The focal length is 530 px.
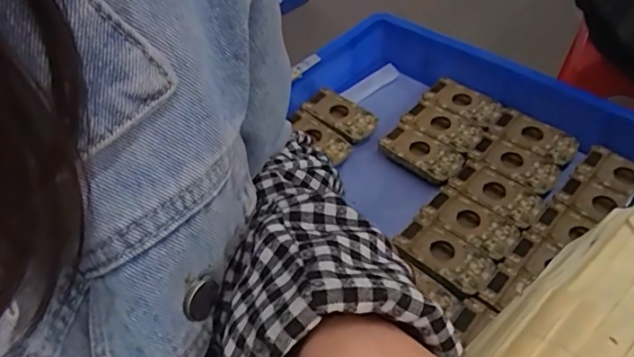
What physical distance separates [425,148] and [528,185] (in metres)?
0.123

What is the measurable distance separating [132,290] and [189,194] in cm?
3.7

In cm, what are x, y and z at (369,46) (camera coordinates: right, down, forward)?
(7.5, -18.8, 75.8)

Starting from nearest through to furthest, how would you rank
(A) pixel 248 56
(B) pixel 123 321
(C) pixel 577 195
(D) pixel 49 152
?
(D) pixel 49 152 → (B) pixel 123 321 → (A) pixel 248 56 → (C) pixel 577 195

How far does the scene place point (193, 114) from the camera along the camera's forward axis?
0.619 ft

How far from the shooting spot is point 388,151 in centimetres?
63.3

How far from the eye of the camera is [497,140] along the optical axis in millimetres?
613

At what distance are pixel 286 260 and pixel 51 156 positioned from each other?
0.082 metres

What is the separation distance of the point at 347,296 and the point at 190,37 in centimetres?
10.7

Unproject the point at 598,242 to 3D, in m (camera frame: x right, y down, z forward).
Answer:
(0.147, 0.033, 0.274)

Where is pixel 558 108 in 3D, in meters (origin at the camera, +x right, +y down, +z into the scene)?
(0.276, -0.080, 0.605)

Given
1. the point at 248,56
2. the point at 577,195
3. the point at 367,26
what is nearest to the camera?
the point at 248,56

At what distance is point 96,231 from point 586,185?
0.524m

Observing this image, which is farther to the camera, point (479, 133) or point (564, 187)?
point (479, 133)

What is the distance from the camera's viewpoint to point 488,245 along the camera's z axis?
526 millimetres

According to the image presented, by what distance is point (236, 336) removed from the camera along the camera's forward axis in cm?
17.9

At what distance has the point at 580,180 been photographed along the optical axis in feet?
1.851

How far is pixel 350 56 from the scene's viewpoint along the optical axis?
0.773 m

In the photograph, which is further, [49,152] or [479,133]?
[479,133]

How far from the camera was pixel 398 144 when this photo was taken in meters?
0.627

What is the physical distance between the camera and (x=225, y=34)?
205mm

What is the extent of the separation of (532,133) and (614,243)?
374 millimetres

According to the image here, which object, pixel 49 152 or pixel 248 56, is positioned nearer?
pixel 49 152
